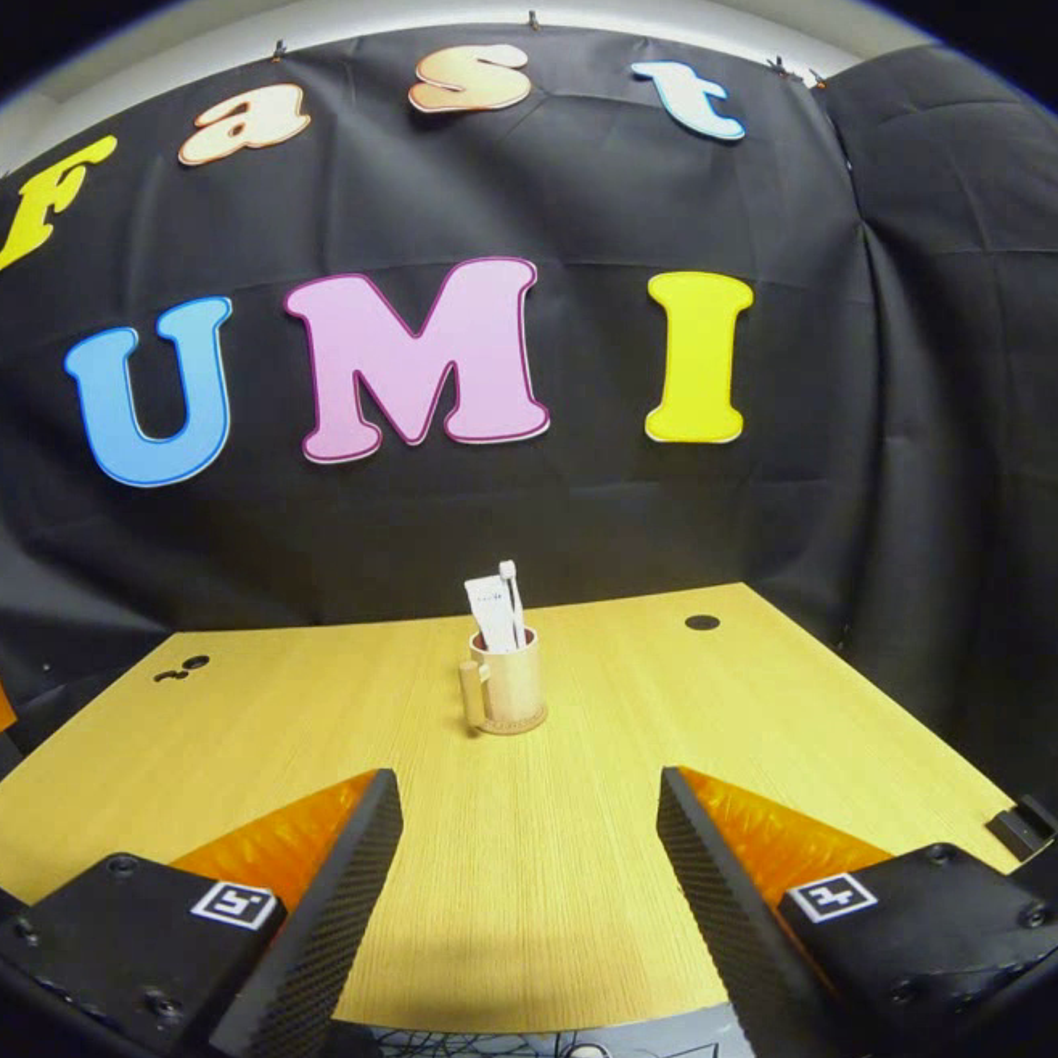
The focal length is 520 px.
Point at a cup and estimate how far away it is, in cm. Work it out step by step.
Position in the image: (499, 677)
Opposite edges: (460, 686), (538, 678)
Size in the image = √((538 - 460)² + (686 - 678)²) = 78 px
Physical size ≈ 8.5 cm
Depth = focal length × physical size / size in the image = 520 × 8.5 / 78 = 56.7 cm
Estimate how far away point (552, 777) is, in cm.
45.9
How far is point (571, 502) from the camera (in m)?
0.794
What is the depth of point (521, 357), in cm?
68.3
